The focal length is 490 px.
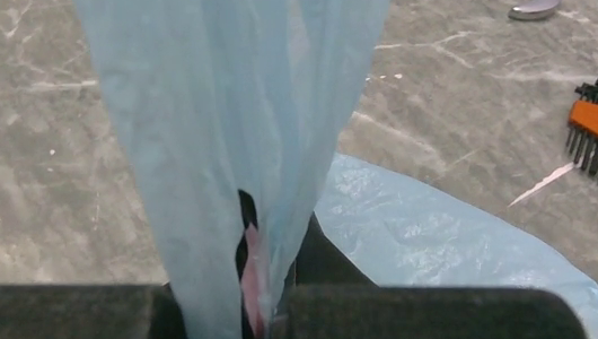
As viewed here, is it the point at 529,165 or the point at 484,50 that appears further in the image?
the point at 484,50

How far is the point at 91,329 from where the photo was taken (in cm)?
3.3

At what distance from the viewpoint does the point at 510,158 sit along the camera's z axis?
284mm

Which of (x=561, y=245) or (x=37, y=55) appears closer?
(x=561, y=245)

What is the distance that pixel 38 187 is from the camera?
10.59 inches

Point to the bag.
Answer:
[231,102]

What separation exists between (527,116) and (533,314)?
11.60 inches

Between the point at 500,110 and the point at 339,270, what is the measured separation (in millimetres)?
246

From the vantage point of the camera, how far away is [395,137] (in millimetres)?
288

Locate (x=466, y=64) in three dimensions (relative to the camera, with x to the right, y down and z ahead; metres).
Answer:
(0.108, -0.067, 0.310)

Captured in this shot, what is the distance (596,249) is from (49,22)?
1.166 feet

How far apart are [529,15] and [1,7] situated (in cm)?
35.3

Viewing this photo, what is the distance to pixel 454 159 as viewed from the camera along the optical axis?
283mm

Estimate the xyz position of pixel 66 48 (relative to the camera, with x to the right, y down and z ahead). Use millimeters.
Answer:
(-147, -77, 306)

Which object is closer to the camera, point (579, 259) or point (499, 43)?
point (579, 259)

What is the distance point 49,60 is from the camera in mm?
302

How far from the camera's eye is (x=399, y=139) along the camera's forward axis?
0.29 metres

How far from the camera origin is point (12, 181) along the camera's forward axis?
0.885 feet
